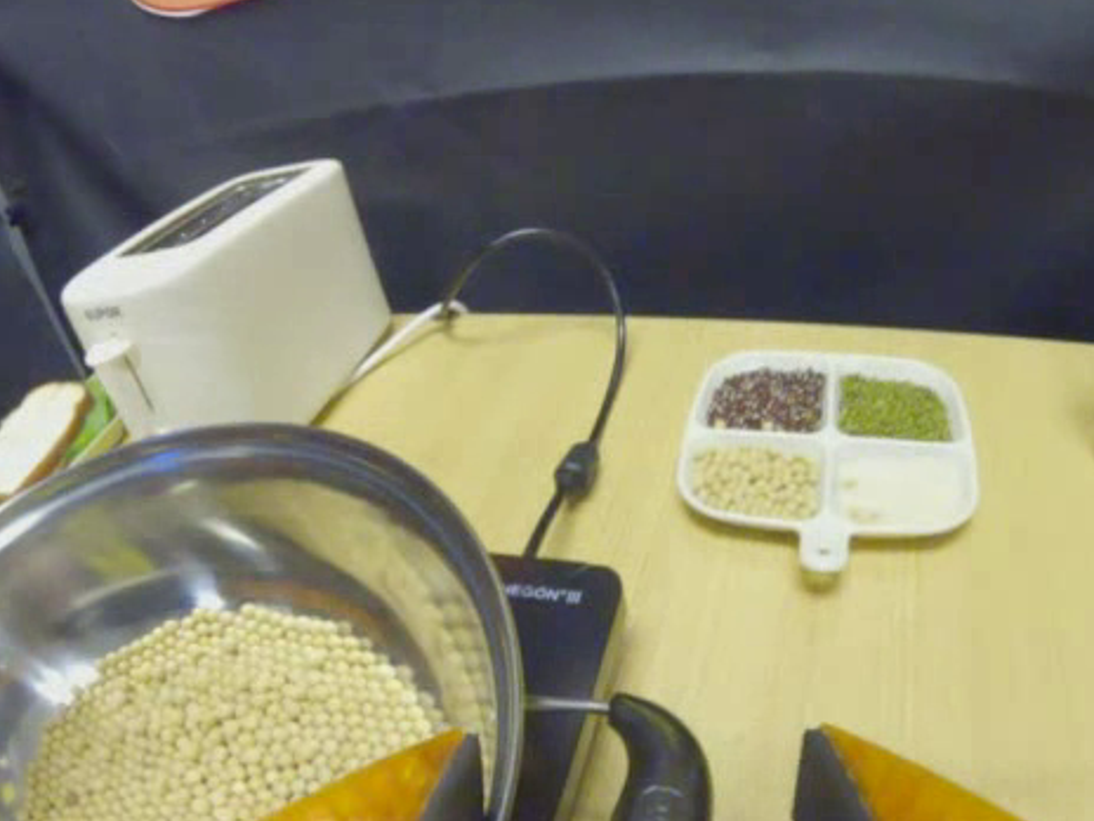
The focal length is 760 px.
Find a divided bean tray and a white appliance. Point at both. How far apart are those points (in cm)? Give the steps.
Divided bean tray: at (899, 482), depth ≈ 38.1 cm
White appliance: at (227, 312), depth ≈ 37.5 cm
Difference in the image plane ≈ 38.4 cm
Depth difference = 38.1 − 37.5 = 0.6 cm
Straight-line distance = √(difference in the image plane² + depth difference²) = √(38.4² + 0.6²) = 38.4 cm
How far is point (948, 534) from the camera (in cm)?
36.5
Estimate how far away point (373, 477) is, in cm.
23.3
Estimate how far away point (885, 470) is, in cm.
38.8
